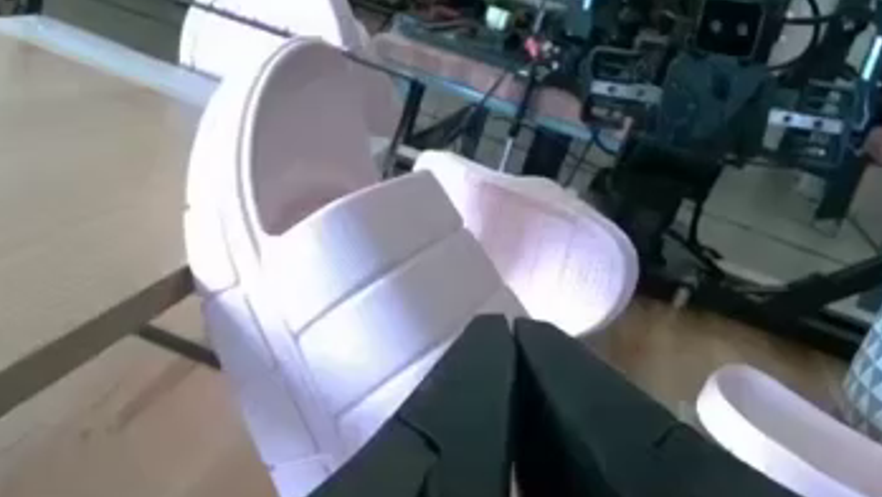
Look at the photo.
Left/right offset of the pink slide near x=338, y=259 with respect to the end effector? 3.8 cm left
